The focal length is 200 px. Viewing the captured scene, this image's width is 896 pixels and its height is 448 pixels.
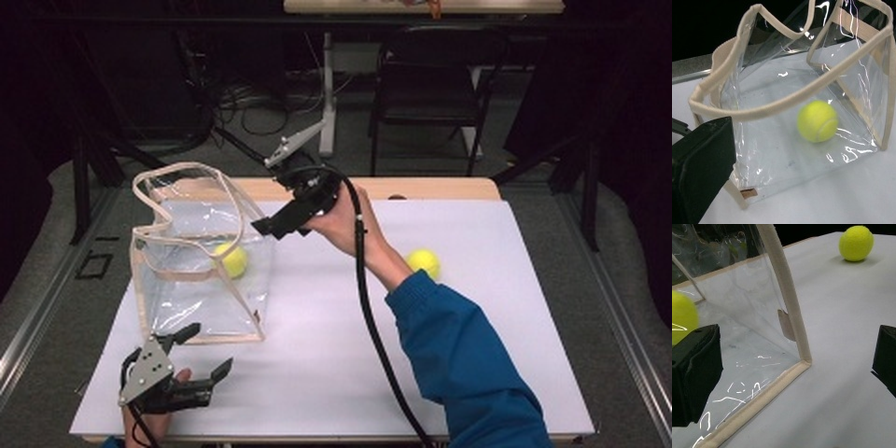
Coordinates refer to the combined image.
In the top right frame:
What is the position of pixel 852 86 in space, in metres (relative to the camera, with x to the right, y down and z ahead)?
(0.142, -0.053, 0.406)

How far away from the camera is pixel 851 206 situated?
0.289m

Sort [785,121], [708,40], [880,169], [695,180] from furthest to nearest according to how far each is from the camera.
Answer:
[708,40], [785,121], [880,169], [695,180]

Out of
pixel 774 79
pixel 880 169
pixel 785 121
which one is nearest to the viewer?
pixel 880 169

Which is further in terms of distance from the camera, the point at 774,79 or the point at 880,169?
the point at 774,79

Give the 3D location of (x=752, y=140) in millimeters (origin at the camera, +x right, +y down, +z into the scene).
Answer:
(-53, 50, 367)

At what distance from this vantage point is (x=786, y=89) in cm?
42.1

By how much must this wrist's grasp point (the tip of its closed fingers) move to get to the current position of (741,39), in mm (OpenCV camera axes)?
(-79, -100, 163)

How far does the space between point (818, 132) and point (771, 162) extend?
0.093 meters

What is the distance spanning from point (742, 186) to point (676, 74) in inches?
50.48

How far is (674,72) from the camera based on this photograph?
1401 mm

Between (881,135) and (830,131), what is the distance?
0.311 feet

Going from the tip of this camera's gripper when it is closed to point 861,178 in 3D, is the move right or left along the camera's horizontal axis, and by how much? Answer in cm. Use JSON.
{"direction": "right", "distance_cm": 9.7}

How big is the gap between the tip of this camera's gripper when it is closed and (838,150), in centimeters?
24.5

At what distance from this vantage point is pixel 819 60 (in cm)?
41.1

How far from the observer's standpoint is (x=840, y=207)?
0.954 ft

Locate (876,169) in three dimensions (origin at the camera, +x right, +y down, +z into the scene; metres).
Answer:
(0.151, 0.094, 0.313)

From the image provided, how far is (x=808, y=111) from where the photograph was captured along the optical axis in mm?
333

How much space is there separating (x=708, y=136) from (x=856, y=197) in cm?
28.5

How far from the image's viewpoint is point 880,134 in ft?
1.118

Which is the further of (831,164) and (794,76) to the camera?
(794,76)

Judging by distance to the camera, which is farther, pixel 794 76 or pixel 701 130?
pixel 794 76

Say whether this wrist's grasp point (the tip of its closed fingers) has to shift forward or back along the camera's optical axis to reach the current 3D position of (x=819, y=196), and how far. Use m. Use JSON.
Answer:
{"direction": "forward", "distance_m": 0.193}

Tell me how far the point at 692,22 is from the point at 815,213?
128.0cm

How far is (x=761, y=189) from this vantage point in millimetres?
320

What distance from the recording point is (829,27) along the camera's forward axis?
0.364 meters

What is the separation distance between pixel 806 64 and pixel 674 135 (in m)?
0.288
